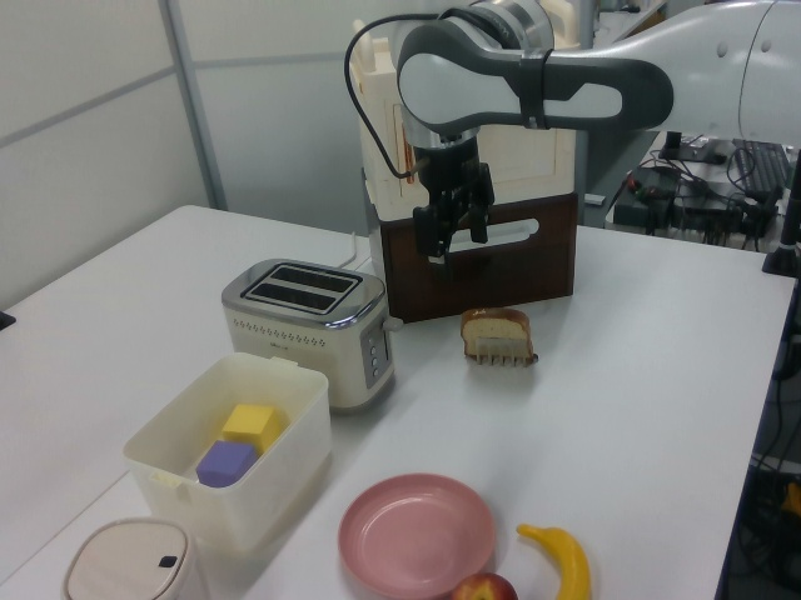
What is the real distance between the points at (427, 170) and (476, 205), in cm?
9.8
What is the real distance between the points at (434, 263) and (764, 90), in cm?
43.4
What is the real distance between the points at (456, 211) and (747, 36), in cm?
39.1
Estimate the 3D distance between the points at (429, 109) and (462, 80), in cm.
4.4
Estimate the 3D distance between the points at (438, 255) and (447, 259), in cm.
1.5
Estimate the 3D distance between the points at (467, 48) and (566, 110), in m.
0.106
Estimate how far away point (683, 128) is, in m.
0.636
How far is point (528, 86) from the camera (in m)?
0.651
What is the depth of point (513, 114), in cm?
67.4
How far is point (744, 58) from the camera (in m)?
0.584
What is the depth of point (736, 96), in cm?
59.5
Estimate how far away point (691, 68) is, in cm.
60.1
